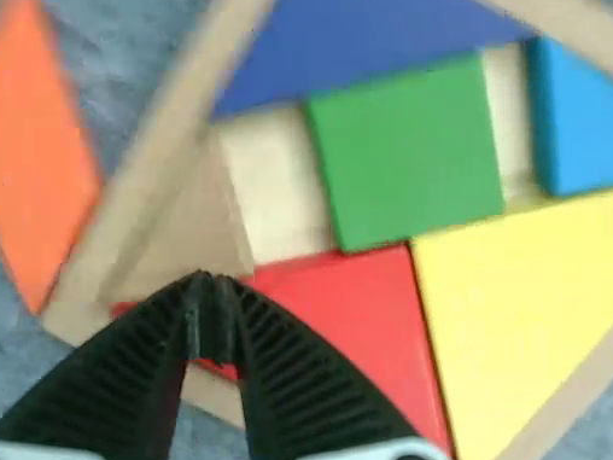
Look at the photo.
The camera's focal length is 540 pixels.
<question>From the camera's view, would pushing the blue triangle at (576, 98) on its right side make it slide toward the green square?</question>
<answer>Yes</answer>
<question>If you slide a sheet of paper up over the printed photo from its bottom edge, which of the blue triangle at (576, 98) or the yellow triangle at (521, 289) gets hidden first?</question>
<answer>The yellow triangle</answer>
<question>If the image were flipped top-to-bottom, would the yellow triangle at (521, 289) lie to the right or left of the green square?</question>
<answer>Right</answer>
<question>From which side should air be blown at the yellow triangle at (521, 289) to move it away from the photo's middle, right or left?</question>
<answer>Left</answer>
